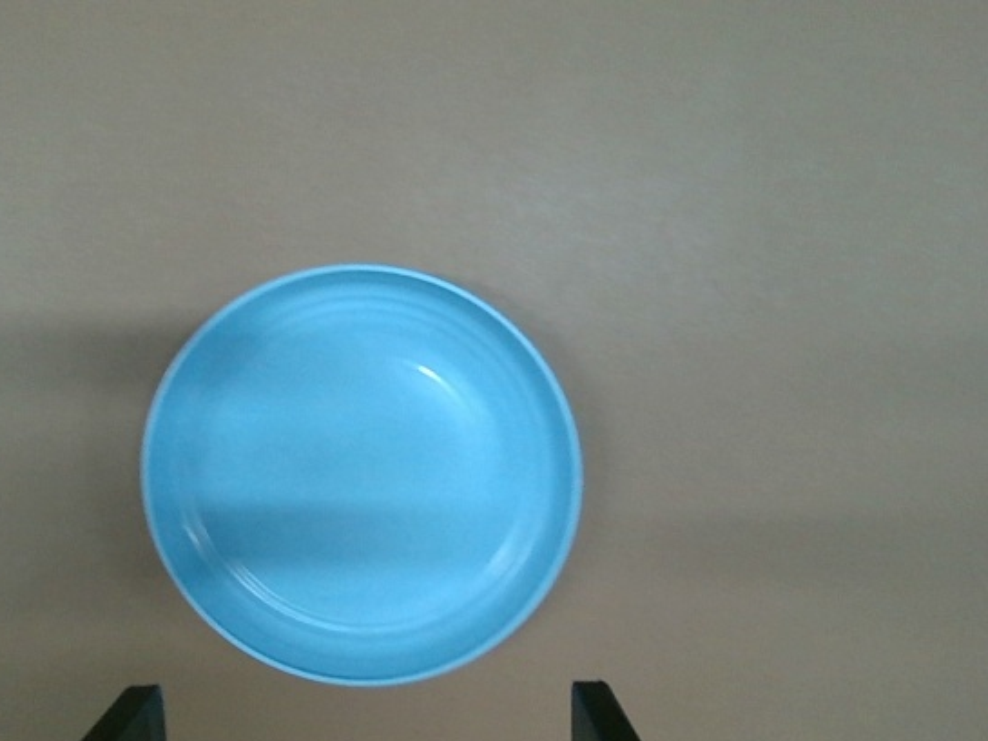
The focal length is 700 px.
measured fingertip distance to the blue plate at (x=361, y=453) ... 175 mm
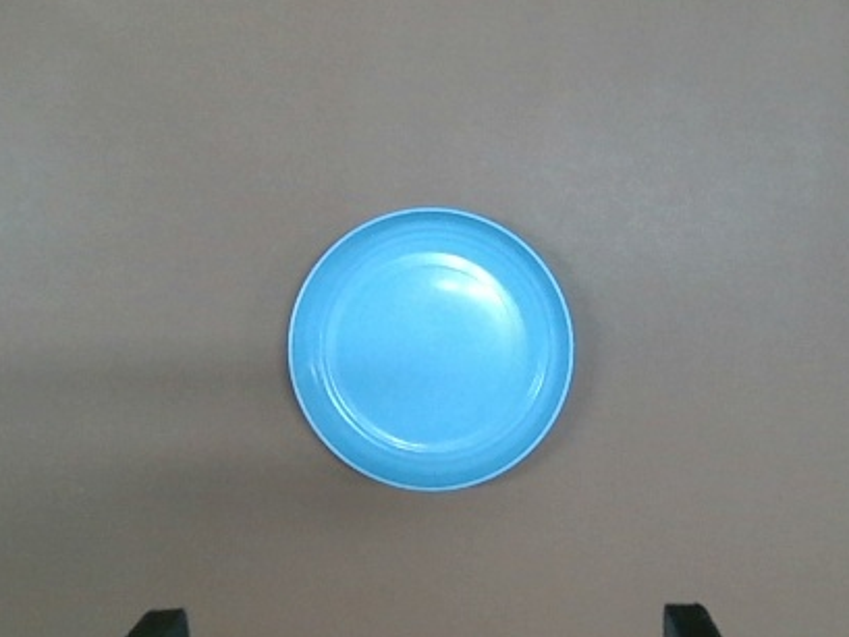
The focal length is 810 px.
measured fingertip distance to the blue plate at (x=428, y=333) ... 412 mm
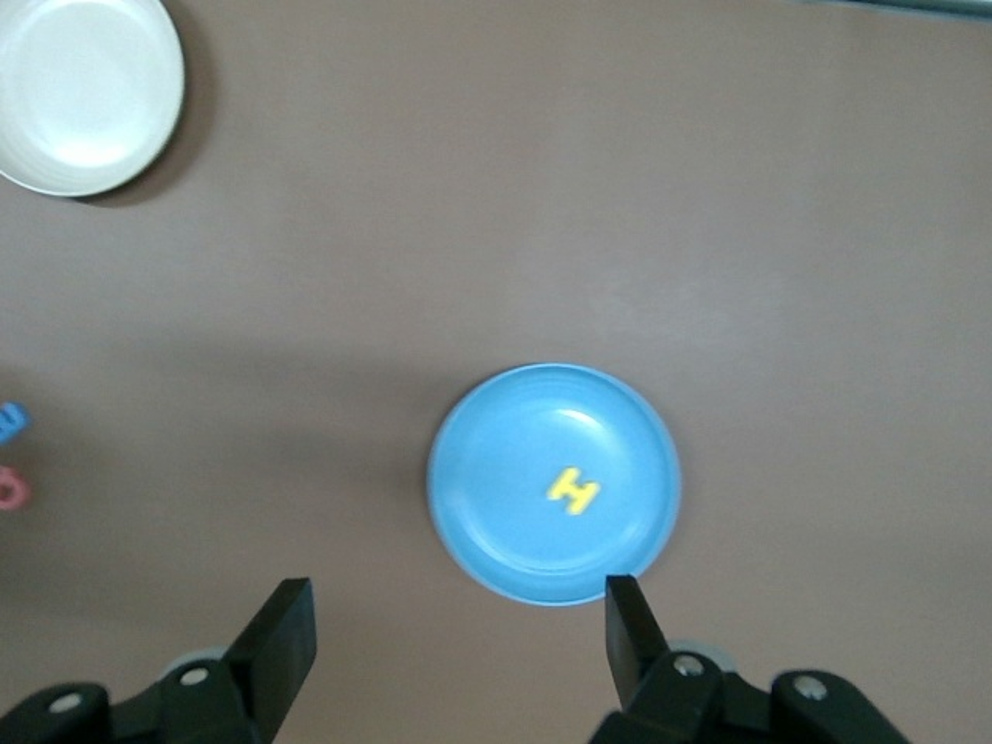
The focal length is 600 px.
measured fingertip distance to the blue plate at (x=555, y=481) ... 337 mm
